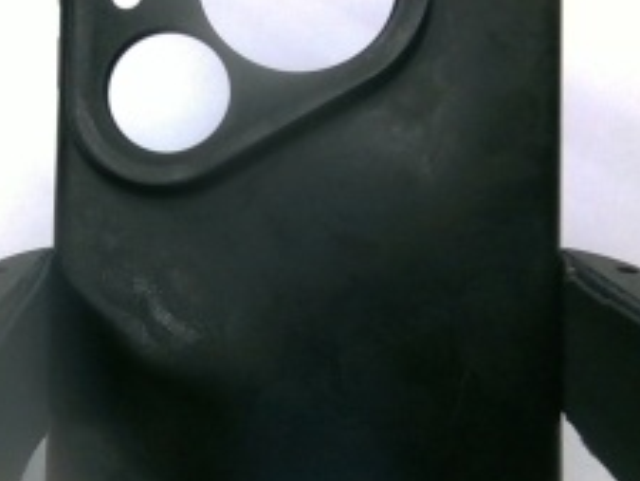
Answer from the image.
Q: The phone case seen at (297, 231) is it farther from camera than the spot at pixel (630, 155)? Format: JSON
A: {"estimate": false}
